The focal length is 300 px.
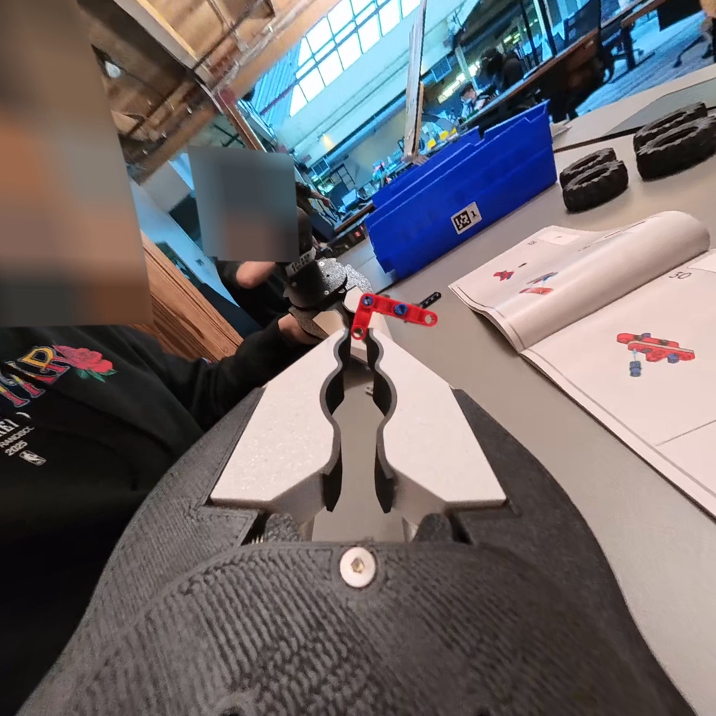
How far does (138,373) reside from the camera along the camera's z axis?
0.36 metres

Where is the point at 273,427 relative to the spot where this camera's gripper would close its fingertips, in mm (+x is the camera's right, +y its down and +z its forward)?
(-23, 33, -72)

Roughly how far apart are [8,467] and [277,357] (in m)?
0.26

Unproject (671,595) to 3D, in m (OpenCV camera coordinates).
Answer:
(0.100, 0.076, 0.096)

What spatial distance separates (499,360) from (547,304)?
0.163 ft

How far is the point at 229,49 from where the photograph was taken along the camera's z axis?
395.1 cm

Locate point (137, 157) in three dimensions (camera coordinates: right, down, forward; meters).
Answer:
(-3.209, -2.916, 4.371)

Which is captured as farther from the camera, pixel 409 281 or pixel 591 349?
pixel 409 281

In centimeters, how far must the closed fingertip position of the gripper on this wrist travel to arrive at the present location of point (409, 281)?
36.1

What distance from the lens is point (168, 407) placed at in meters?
0.35

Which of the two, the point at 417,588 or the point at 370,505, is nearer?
the point at 417,588

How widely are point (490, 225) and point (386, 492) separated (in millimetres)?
504

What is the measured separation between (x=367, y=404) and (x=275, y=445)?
211 mm

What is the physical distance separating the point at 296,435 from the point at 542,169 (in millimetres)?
538

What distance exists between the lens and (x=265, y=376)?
1.390ft

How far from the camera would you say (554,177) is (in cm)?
43.9

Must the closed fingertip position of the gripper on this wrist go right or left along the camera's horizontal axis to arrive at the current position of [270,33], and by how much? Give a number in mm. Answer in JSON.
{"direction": "left", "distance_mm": 1100}

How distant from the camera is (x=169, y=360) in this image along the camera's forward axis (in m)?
0.44

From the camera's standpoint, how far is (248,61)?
3.98m

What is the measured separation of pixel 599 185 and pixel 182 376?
0.55 meters

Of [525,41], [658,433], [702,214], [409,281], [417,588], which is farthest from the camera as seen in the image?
[525,41]

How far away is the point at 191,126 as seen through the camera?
4.32 meters

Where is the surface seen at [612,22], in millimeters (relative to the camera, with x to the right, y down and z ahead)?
(2905, -3823, 3424)

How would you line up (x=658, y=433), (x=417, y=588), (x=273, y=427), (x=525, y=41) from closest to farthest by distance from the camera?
(x=417, y=588) < (x=273, y=427) < (x=658, y=433) < (x=525, y=41)

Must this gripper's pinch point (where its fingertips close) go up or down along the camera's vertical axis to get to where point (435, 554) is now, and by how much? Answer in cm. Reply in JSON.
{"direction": "down", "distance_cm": 4.8}

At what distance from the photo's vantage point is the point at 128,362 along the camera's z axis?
36.5cm

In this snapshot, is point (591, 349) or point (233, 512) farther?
point (591, 349)
